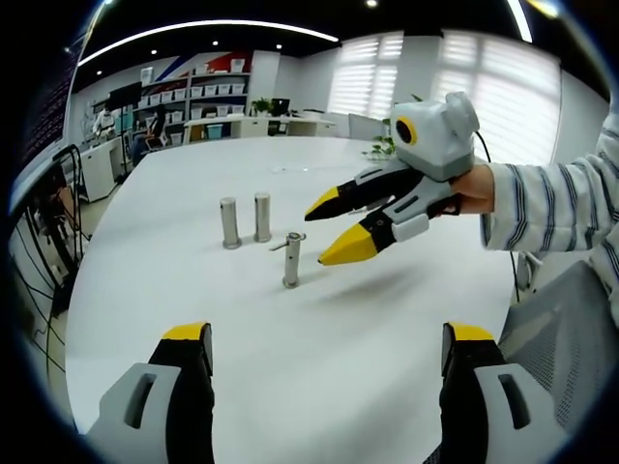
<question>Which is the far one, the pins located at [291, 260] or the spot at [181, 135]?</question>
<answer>the spot at [181, 135]</answer>
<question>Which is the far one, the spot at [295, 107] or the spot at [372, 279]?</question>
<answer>the spot at [295, 107]</answer>
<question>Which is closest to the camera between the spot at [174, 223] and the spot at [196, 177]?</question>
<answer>the spot at [174, 223]</answer>
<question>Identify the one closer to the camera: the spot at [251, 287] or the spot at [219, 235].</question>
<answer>the spot at [251, 287]</answer>
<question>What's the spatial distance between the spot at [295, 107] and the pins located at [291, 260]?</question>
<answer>562.4 centimeters</answer>
